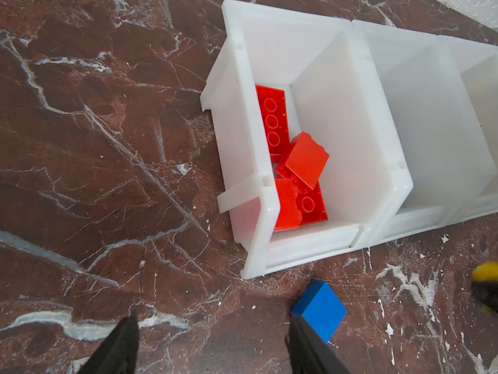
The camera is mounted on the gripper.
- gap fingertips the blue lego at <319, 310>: 16.3 cm
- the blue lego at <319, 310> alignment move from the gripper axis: right 9.1 cm, down 10.1 cm
